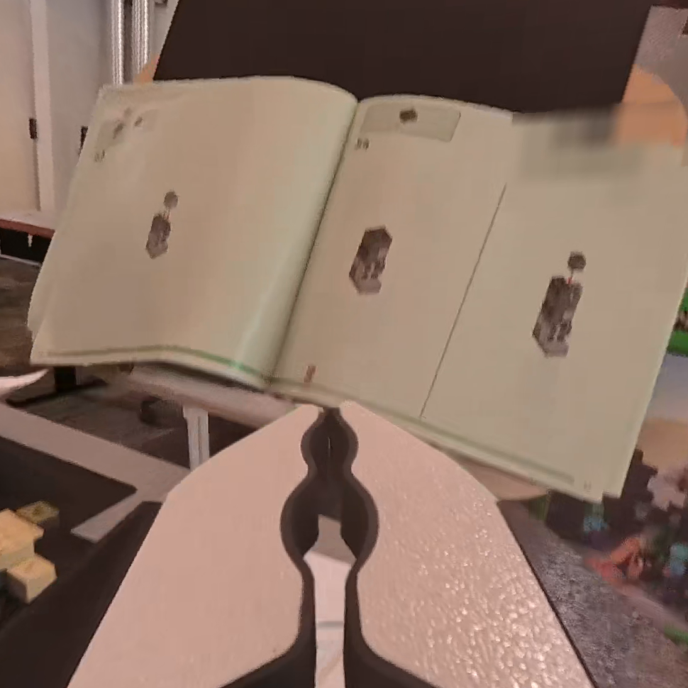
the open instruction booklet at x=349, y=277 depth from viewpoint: 31 centimeters
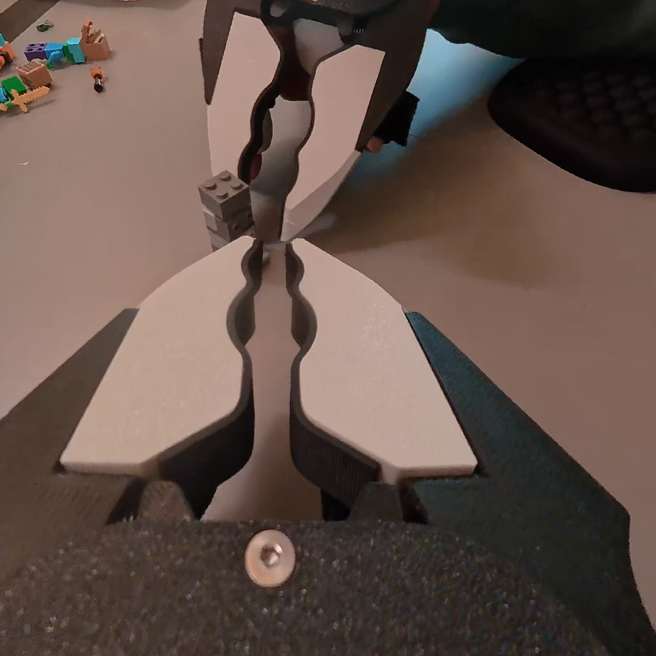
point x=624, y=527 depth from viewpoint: 16 centimeters
